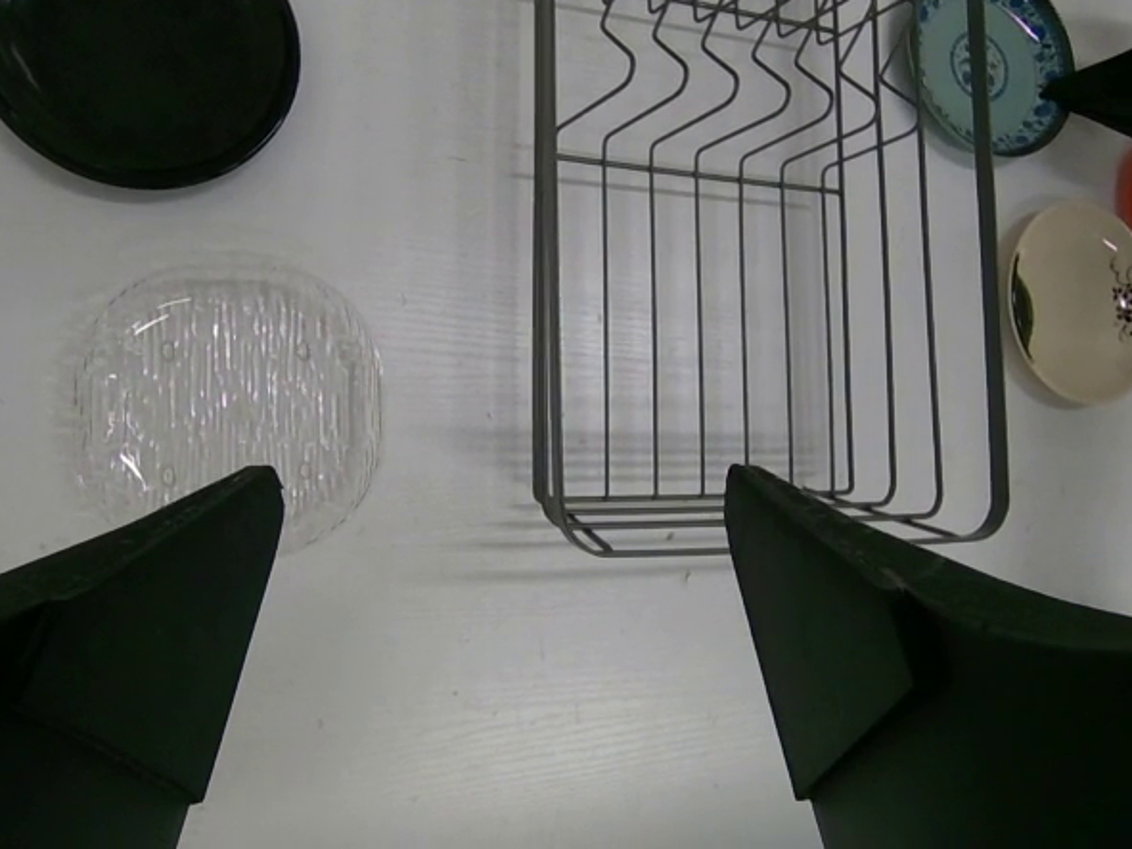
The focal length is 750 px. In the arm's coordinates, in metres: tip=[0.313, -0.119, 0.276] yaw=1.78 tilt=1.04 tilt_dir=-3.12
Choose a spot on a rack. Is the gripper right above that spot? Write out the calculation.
Rack: pixel (765, 253)
Where the gripper would land: (369, 490)
Offset right in the image: about 0.243 m
Offset up in the image: about 0.148 m
Image right, in the arm's axes = (cos(yaw), sin(yaw)) = (cos(1.78), sin(1.78)) = (-0.208, 0.978)
Image up, in the arm's axes = (-sin(yaw), cos(yaw)) = (-0.978, -0.208)
Move = offset right * image right + offset up * image up = 0.243 * (-0.208, 0.978) + 0.148 * (-0.978, -0.208) = (-0.195, 0.207) m
Target = tip + move = (0.313, -0.119) + (-0.195, 0.207) = (0.118, 0.088) m
Distance to move = sqrt((-0.195)^2 + 0.207^2) = 0.284 m
Lined up (within 0.02 m)? 0.284 >= 0.02, so no
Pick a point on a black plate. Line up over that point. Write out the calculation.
Black plate: pixel (135, 52)
Where the gripper would land: (369, 490)
Offset right in the image: about -0.122 m
Offset up in the image: about 0.216 m
Image right, in the arm's axes = (cos(yaw), sin(yaw)) = (cos(1.78), sin(1.78)) = (-0.208, 0.978)
Image up, in the arm's axes = (-sin(yaw), cos(yaw)) = (-0.978, -0.208)
Move = offset right * image right + offset up * image up = -0.122 * (-0.208, 0.978) + 0.216 * (-0.978, -0.208) = (-0.186, -0.164) m
Target = tip + move = (0.313, -0.119) + (-0.186, -0.164) = (0.127, -0.283) m
Distance to move = sqrt((-0.186)^2 + (-0.164)^2) = 0.248 m
Lined up before the move (within 0.02 m)? 0.248 >= 0.02, so no
